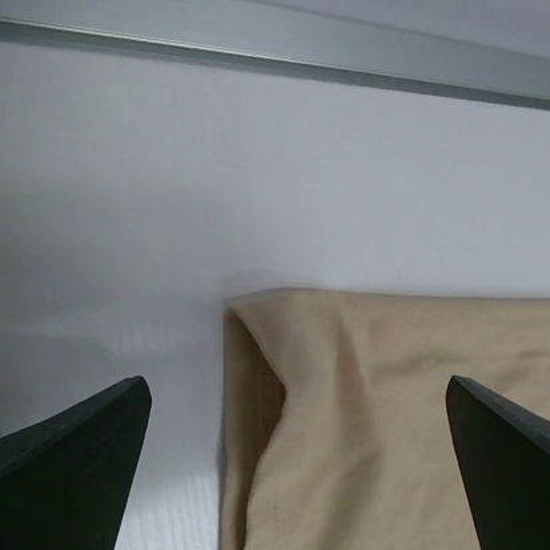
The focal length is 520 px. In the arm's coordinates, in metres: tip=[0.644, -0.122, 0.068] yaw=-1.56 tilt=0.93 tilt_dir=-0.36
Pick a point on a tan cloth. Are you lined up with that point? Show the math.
Tan cloth: at (349, 542)
Spot straight below the gripper: (242, 370)
Gap right in the picture ≈ 0.047 m
Gap up in the picture ≈ -0.076 m
Picture right, in the arm's axes = (cos(yaw), sin(yaw)) = (cos(-1.56), sin(-1.56)) = (0.011, -1.000)
Picture up, in the arm's axes = (-sin(yaw), cos(yaw)) = (1.000, 0.011)
Move = gap right * picture right + gap up * picture up = 0.047 * (0.011, -1.000) + (-0.076) * (1.000, 0.011) = (-0.075, -0.048) m
Goal = tip + move = (0.644, -0.122) + (-0.075, -0.048) = (0.569, -0.170) m
Length of the move = sqrt((-0.075)^2 + (-0.048)^2) = 0.089 m
Lined up (within 0.02 m)? 0.089 >= 0.02, so no
